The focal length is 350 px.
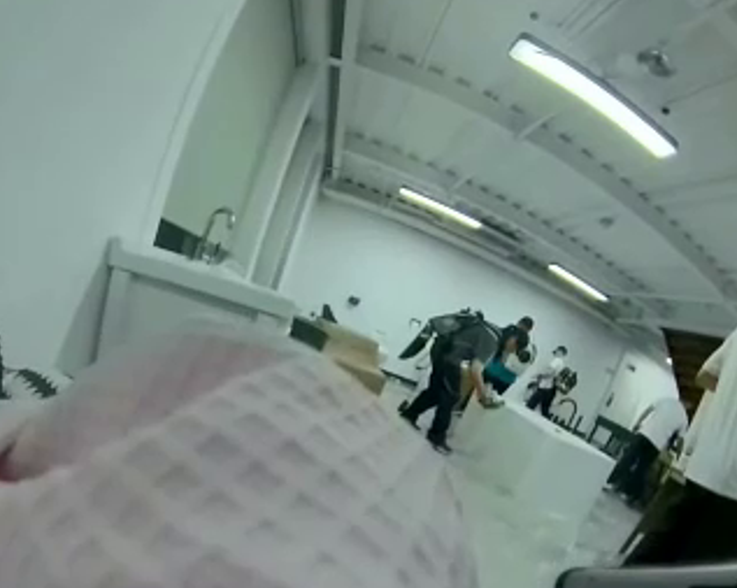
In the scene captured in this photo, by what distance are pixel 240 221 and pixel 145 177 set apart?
5.822 feet

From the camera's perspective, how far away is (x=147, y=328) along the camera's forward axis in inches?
30.74

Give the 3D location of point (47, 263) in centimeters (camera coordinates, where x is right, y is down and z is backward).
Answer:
(-61.9, -11.0, -55.1)

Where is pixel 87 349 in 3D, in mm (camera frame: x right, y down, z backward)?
(-711, 96, -727)

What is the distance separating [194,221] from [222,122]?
50.9 cm

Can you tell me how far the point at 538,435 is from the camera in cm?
241.1

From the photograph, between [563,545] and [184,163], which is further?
[563,545]

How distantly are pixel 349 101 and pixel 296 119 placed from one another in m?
1.072

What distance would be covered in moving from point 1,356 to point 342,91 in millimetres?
3531

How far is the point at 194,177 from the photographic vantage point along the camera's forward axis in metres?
1.530

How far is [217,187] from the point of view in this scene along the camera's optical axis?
1.880 m

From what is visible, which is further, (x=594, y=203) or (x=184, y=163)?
(x=594, y=203)

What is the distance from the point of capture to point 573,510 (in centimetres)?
229.1

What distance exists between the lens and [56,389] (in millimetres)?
397

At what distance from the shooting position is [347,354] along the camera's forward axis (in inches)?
106.25

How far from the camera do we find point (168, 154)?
95.4 cm

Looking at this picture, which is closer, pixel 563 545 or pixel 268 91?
pixel 563 545

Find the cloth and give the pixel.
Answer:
(224, 519)
